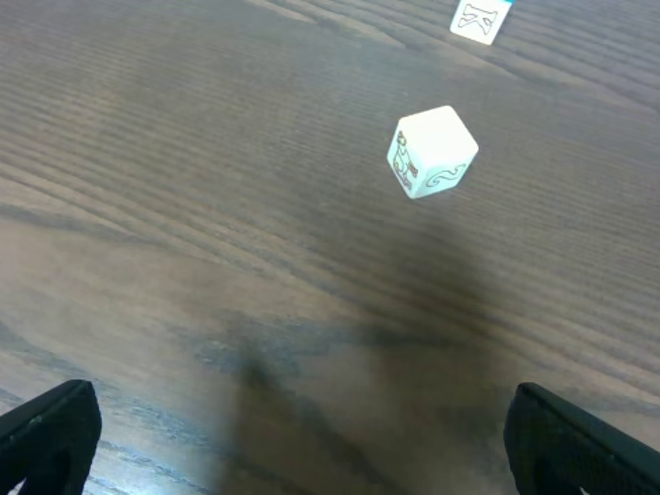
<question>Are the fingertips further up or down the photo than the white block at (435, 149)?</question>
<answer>Down</answer>
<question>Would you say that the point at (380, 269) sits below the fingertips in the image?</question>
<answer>No</answer>
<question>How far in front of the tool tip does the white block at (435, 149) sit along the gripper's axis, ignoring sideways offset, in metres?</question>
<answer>Approx. 0.136 metres</answer>
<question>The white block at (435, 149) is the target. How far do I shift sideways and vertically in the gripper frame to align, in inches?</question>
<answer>2.5 inches right, then 0.9 inches up</answer>
